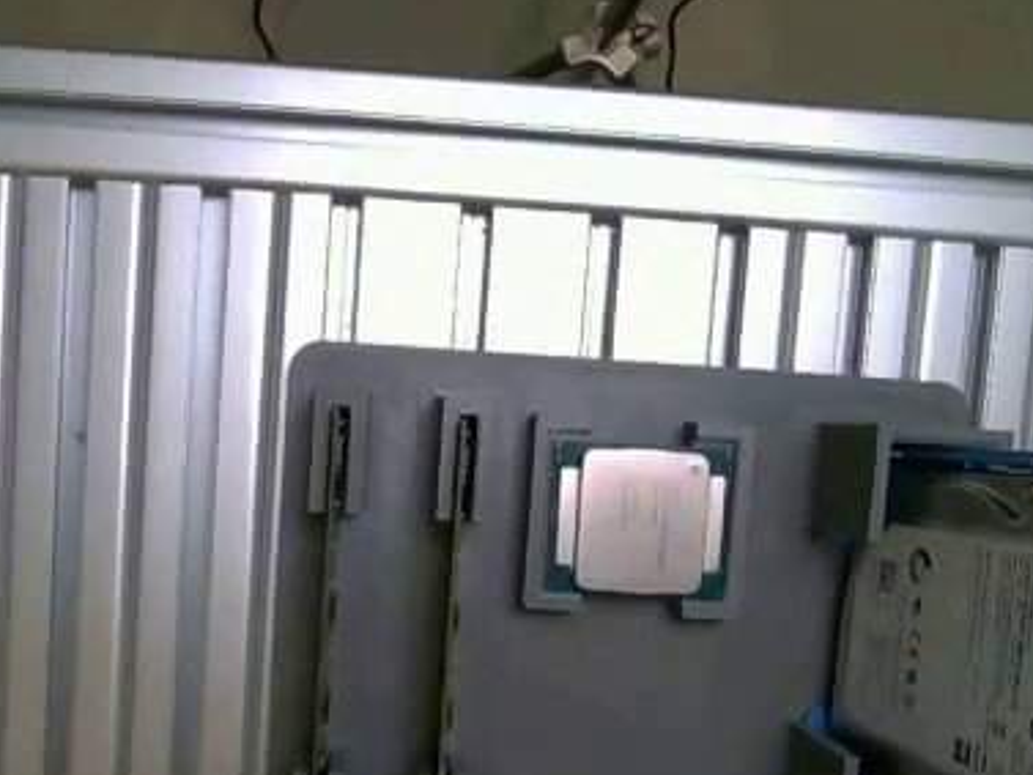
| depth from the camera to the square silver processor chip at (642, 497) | 12 inches. |
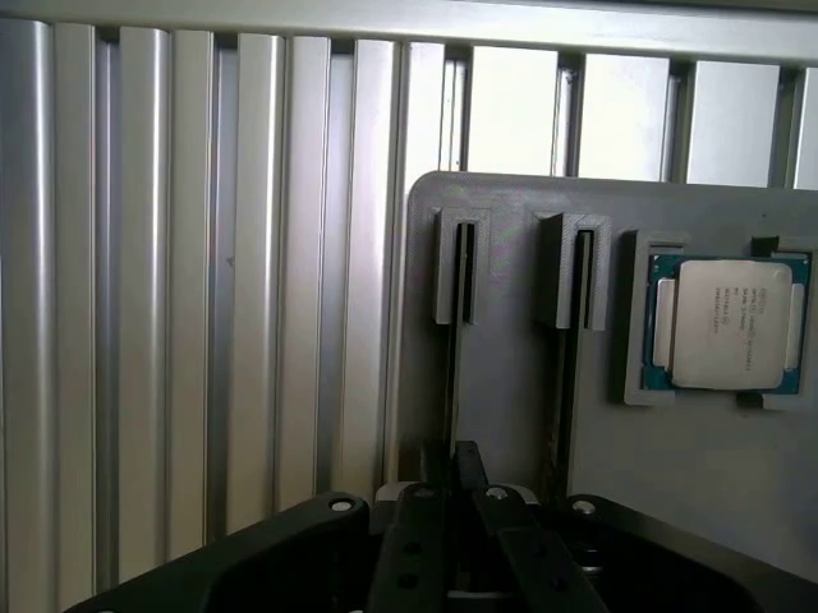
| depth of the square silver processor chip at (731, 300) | 6 inches. |
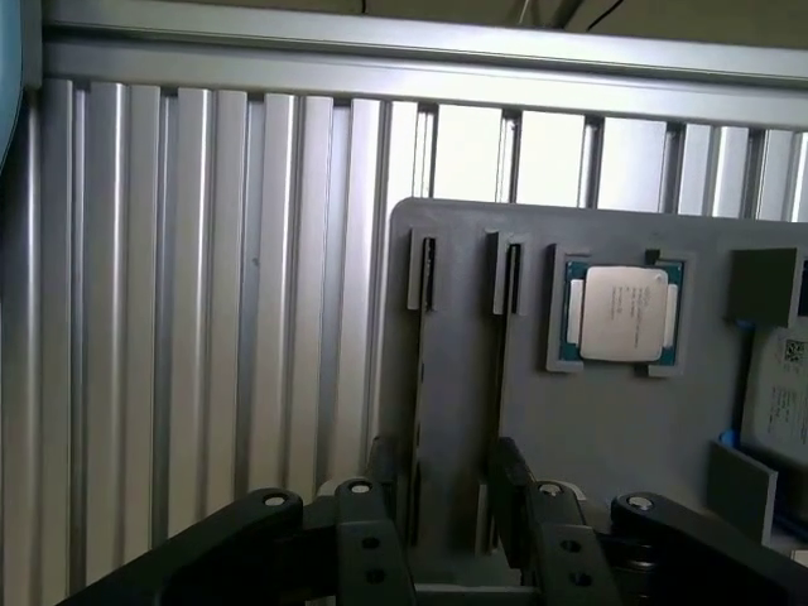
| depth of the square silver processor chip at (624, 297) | 9 inches. |
